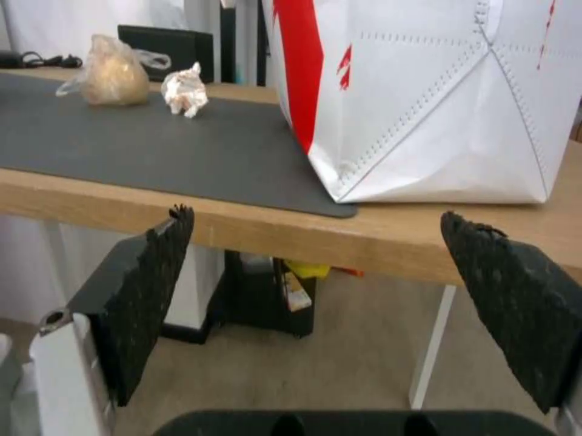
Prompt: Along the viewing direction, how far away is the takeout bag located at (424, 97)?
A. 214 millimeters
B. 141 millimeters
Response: A

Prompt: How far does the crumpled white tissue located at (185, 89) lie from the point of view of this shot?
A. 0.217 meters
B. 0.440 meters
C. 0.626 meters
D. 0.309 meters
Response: B

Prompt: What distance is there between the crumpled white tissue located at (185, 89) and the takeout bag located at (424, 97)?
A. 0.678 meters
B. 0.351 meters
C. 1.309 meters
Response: B

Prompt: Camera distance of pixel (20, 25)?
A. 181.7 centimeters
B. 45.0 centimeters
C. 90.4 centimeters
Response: C

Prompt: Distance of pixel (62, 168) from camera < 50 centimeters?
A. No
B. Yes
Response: B

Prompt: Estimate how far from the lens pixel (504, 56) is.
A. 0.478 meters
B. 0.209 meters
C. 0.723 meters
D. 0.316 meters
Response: B

